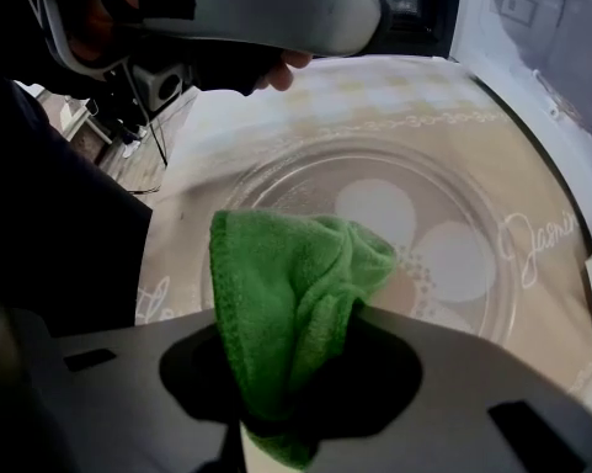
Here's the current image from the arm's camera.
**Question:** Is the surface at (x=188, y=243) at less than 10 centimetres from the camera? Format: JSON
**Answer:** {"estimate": false}

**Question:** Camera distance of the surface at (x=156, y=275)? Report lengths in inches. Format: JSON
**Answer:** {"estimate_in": 6.2}

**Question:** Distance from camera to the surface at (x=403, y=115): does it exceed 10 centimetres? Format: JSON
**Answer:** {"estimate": true}

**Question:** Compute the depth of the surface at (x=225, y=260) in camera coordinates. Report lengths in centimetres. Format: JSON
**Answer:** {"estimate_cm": 6.5}

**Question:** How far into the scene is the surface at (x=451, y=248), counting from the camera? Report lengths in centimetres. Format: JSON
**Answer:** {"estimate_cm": 11.6}

